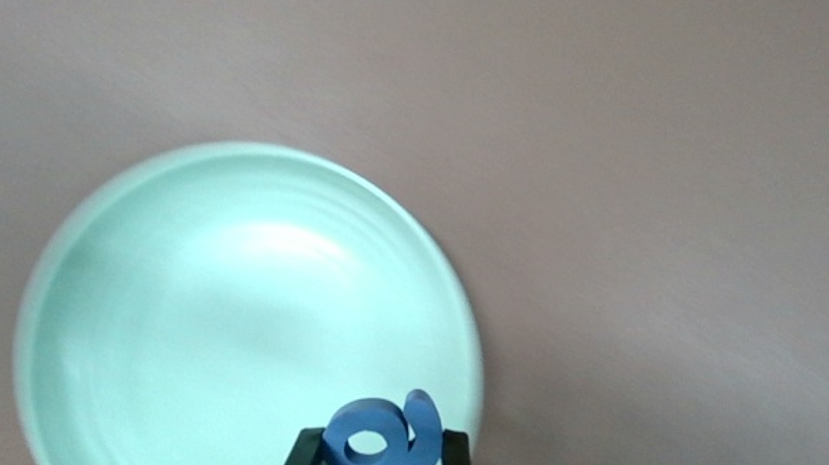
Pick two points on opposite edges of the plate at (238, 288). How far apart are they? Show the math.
Actual size ≈ 19.4 cm
Edge pixels: (15, 386), (445, 258)
Apparent size = sqrt((445 - 15)^2 + (386 - 258)^2) = 449 px
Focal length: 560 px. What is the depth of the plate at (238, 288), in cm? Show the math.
Depth = focal length * actual size / apparent size = 560 * 19.4 / 449 = 24.2 cm
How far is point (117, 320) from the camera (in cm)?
25.6
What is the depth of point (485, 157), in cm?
26.1
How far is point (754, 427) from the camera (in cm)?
26.5
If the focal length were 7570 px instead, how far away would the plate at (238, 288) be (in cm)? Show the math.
Depth = focal length * actual size / apparent size = 7570 * 19.4 / 449 = 327.1 cm
